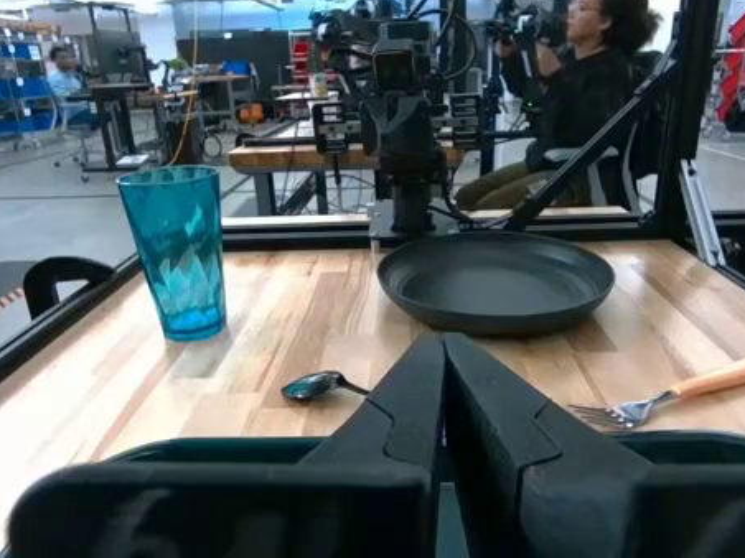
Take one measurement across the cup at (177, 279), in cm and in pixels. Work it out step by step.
Physical size ≈ 17.5 cm
Opposite edges: (166, 166), (184, 340)
Size in pixels = √((184 - 166)² + (340 - 166)²) = 175 px
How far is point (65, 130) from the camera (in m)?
6.106
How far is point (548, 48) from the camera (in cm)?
195.5
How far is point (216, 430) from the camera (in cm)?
39.3
